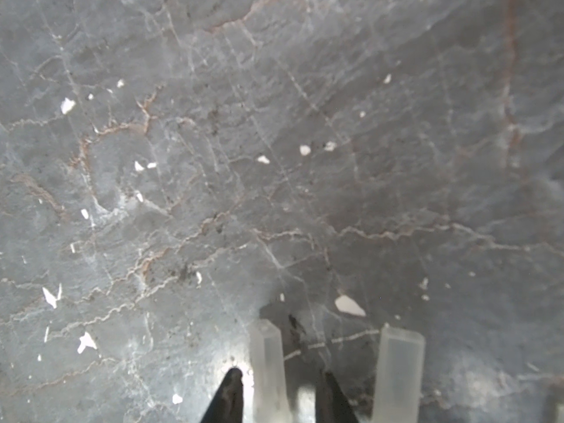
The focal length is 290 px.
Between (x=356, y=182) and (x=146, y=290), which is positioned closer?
(x=356, y=182)

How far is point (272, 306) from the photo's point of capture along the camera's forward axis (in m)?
0.098

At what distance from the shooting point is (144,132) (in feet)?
0.342

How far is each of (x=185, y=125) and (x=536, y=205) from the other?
0.103 meters

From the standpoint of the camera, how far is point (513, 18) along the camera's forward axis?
0.235 ft

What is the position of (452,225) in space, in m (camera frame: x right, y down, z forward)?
(0.047, 0.004, 0.080)

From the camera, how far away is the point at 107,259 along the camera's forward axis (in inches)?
4.54

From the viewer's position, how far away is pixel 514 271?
7.7cm

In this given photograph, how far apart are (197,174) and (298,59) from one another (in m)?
0.047

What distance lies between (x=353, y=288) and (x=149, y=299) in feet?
0.250

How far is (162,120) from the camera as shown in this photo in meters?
0.101

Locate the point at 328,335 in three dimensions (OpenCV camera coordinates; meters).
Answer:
(0.015, 0.037, 0.093)

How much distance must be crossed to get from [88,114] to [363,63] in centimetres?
9.9

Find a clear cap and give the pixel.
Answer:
(267, 387)

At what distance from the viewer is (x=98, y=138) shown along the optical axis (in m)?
0.110

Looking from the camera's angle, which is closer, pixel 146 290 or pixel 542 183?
pixel 542 183

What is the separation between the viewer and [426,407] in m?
0.087
